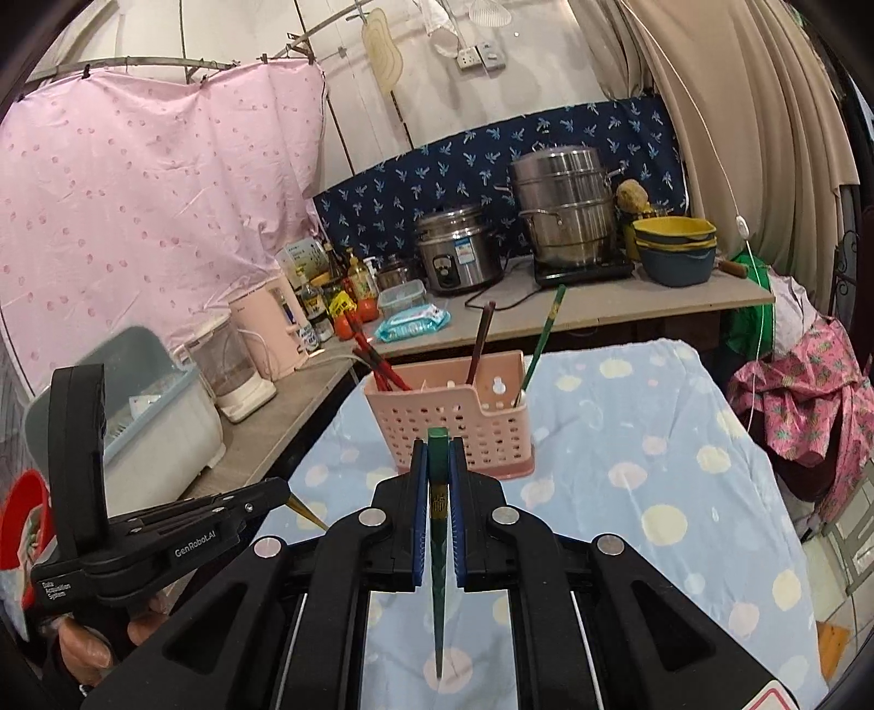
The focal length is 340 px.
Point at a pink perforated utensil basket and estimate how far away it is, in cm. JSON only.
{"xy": [478, 413], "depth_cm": 36.7}
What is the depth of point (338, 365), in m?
0.778
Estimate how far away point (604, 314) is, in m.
0.662
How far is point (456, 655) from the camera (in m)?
0.226
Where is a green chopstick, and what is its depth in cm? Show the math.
Position in the image: (560, 294)
Edge pixels: (516, 406), (564, 285)
Span in the image = √((564 - 516)² + (406 - 285)²) = 130 px
Physical span ≈ 14.7 cm
Depth = focal length · physical span / span in the image = 340 · 14.7 / 130 = 38.4 cm
